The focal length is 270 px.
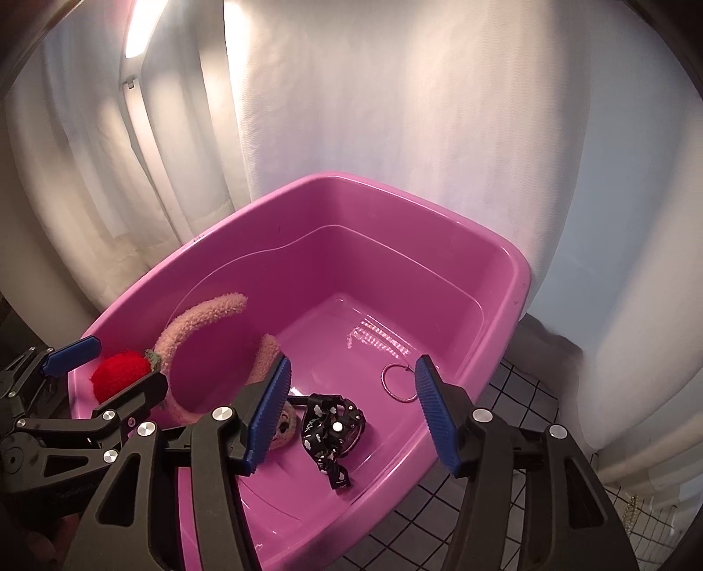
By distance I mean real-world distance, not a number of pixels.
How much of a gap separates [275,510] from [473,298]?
30.5cm

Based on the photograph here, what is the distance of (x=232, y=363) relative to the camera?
308 mm

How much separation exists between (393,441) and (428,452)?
18.7 centimetres

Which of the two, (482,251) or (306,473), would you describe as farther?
(306,473)

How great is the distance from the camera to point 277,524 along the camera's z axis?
20.8 cm

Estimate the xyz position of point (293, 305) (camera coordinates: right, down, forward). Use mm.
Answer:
(-79, 8, 353)

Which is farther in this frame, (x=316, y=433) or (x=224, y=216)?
(x=224, y=216)

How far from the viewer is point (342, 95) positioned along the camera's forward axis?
0.757ft

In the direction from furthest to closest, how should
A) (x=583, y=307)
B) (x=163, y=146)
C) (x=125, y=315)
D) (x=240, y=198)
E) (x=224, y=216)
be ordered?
(x=224, y=216) → (x=240, y=198) → (x=163, y=146) → (x=583, y=307) → (x=125, y=315)

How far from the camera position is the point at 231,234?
9.45 inches

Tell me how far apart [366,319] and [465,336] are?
0.151m

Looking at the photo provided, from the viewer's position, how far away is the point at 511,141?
0.442 feet

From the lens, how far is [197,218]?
0.467 metres

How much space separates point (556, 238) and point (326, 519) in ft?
1.084

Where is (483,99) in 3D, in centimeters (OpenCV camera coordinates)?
(9.0, -13.8, 13.3)

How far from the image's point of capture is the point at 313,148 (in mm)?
277

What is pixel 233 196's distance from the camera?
0.458m
